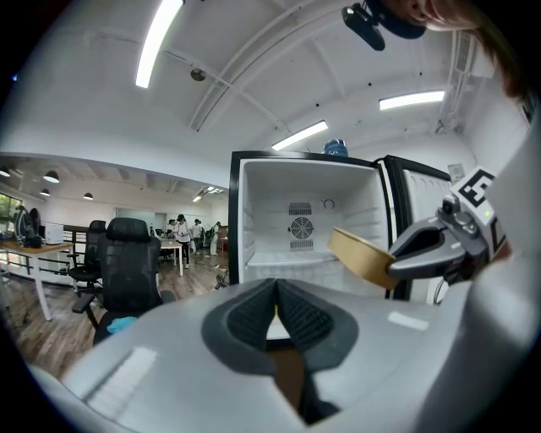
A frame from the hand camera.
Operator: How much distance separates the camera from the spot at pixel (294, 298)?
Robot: 8.0 centimeters
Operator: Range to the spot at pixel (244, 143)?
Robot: 326.7 centimeters
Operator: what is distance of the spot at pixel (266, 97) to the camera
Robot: 190.5 centimeters
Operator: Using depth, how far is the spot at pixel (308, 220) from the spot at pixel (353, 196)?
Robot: 19.1 centimeters
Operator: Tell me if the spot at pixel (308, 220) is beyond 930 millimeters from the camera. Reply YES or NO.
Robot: NO
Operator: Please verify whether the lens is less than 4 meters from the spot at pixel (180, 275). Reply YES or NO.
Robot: YES
